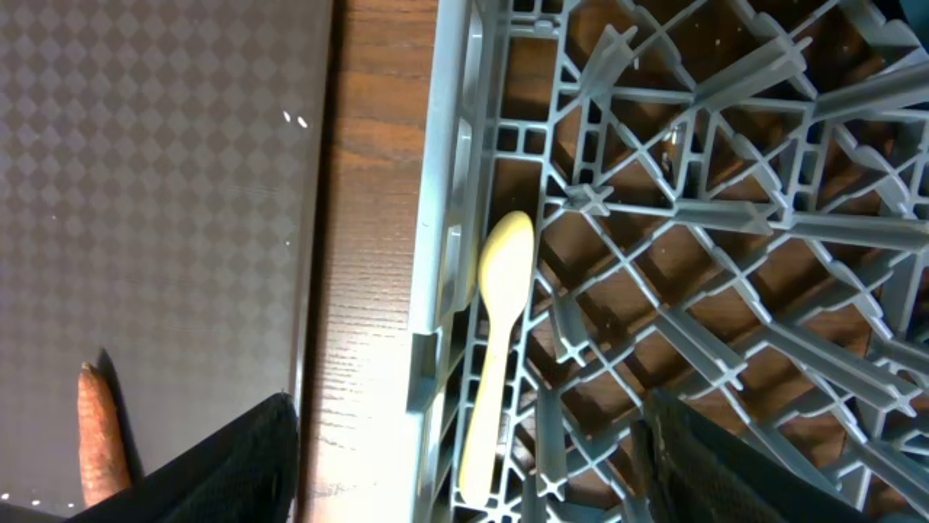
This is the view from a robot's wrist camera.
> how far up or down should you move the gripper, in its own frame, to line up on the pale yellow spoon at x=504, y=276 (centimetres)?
The up/down offset of the pale yellow spoon at x=504, y=276 from the tool axis, in the tool frame, is 2.7 cm down.
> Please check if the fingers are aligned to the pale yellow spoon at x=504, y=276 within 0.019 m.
no
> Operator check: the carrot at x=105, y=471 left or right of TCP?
To grasp the carrot at x=105, y=471, the jaws have to slide left.
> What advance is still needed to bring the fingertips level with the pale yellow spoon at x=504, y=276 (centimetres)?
Counting only the direction the gripper points, the pale yellow spoon at x=504, y=276 is ahead of the jaw tips by 12.4 cm.
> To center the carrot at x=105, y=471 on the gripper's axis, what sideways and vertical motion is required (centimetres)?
The alignment correction needed for the carrot at x=105, y=471 in the tool frame is 22.6 cm left and 17.4 cm down.
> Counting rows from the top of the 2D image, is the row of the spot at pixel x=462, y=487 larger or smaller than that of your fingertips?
The row number is larger for the spot at pixel x=462, y=487.
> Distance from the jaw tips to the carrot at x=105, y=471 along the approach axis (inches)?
The along-axis distance from the fingertips to the carrot at x=105, y=471 works out to 5.5 in.
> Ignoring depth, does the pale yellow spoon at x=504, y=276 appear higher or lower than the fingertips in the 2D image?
In the 2D image, the pale yellow spoon at x=504, y=276 appears higher than the fingertips.
